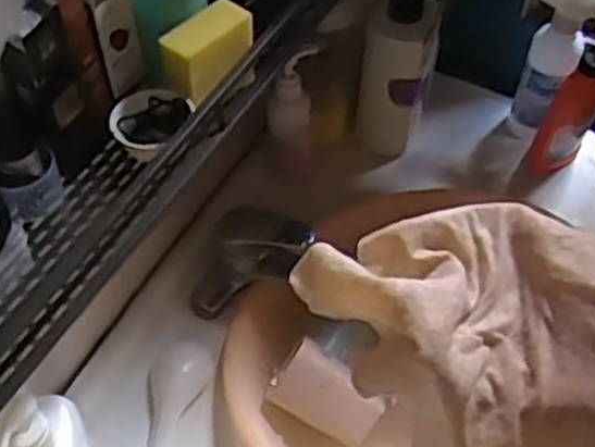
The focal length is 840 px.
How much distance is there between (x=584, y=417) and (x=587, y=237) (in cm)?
10.8

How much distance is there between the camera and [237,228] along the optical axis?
825 mm

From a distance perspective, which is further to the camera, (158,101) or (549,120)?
(549,120)

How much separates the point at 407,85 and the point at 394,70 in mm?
29

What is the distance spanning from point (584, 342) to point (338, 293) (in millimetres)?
145

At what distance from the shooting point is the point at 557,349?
0.487m

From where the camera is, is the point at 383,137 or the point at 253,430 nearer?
the point at 253,430

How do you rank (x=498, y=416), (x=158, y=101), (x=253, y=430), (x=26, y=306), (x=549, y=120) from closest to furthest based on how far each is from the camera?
(x=498, y=416)
(x=26, y=306)
(x=158, y=101)
(x=253, y=430)
(x=549, y=120)

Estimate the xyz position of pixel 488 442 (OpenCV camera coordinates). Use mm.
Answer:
(110, 126, 480)

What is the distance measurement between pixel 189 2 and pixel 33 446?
0.337 meters

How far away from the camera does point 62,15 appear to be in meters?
0.535

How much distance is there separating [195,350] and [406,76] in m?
0.366

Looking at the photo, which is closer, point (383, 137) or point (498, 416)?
point (498, 416)

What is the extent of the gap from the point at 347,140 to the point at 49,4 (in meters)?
0.502

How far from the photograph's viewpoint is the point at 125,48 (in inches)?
23.80

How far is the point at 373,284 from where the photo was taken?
0.479 m

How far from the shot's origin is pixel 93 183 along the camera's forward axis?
0.603 meters

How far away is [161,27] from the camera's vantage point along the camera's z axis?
607 millimetres

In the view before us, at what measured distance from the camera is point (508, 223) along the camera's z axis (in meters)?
0.524

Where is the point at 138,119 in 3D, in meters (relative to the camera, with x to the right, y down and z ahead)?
(-0.119, -0.078, 0.624)

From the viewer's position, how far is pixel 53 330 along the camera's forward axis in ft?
1.719

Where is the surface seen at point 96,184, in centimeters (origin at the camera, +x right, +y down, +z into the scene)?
(-14.6, -2.8, 60.3)

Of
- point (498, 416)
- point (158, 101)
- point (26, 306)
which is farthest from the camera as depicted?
point (158, 101)
